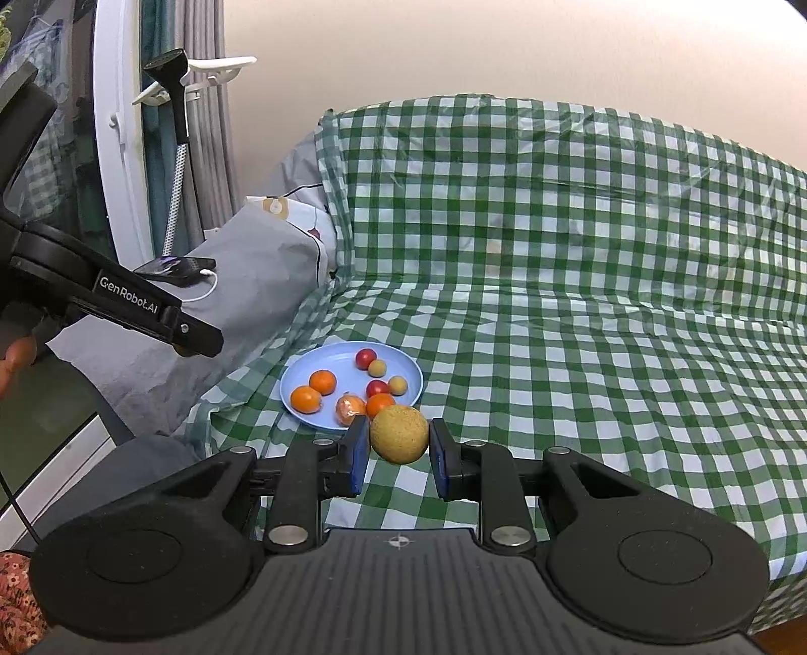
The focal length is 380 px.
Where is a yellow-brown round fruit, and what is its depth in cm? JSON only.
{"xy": [399, 431], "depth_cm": 13.0}
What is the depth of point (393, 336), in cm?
63.3
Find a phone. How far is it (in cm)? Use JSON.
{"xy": [180, 271], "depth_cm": 48.3}
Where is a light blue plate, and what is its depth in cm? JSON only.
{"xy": [337, 357], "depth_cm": 57.1}
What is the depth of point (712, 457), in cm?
34.7
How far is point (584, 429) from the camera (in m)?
0.43
